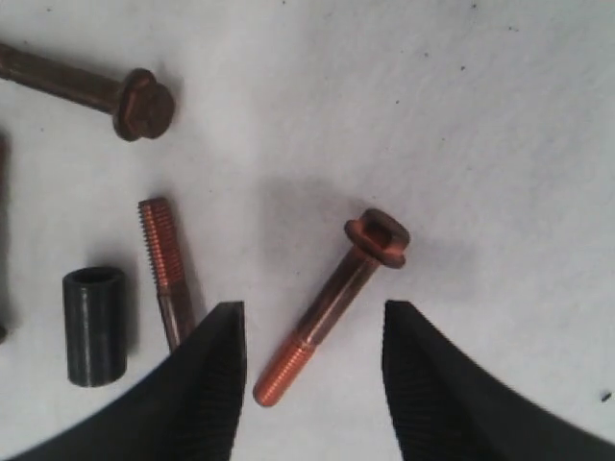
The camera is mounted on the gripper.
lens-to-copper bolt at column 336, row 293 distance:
14.1 centimeters.
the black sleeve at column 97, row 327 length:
3.7 centimeters.
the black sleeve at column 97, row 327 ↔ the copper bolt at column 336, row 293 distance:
7.4 centimeters.
